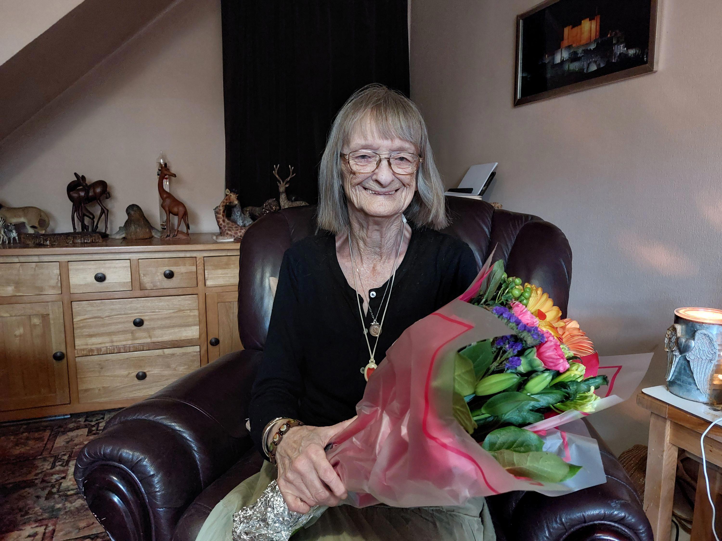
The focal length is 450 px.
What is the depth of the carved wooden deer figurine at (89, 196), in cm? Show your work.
Edges: (83, 174), (83, 231)
Real size ≈ 30.9 cm
Apparent size = 231 - 174 = 57 px
Distance = focal length * real size / apparent size = 450 * 30.9 / 57 = 243.9 cm
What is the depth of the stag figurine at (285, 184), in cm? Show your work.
Edges: (278, 164), (287, 207)
Real size ≈ 26.6 cm
Apparent size = sqrt((287 - 278)^2 + (207 - 164)^2) = 44 px
Distance = focal length * real size / apparent size = 450 * 26.6 / 44 = 272.0 cm
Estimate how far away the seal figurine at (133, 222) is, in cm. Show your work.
Edges: (111, 235), (160, 235)
Real size ≈ 26.6 cm
Apparent size = 160 - 111 = 49 px
Distance = focal length * real size / apparent size = 450 * 26.6 / 49 = 244.3 cm
